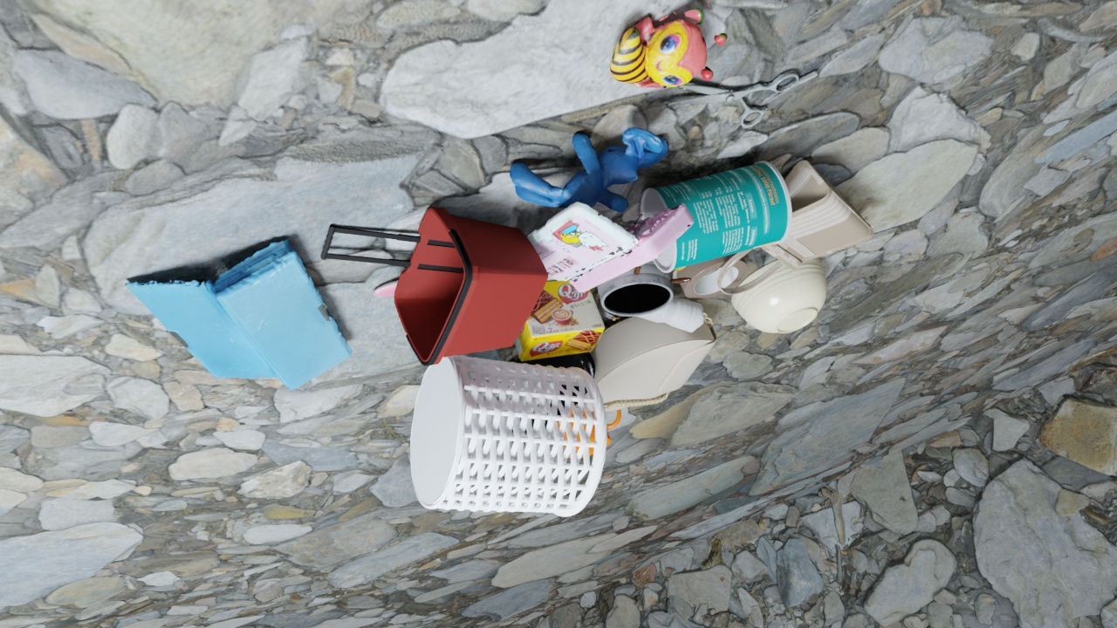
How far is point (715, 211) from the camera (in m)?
0.88
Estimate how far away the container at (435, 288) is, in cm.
83.9
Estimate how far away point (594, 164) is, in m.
0.78
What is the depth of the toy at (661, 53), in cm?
72.1
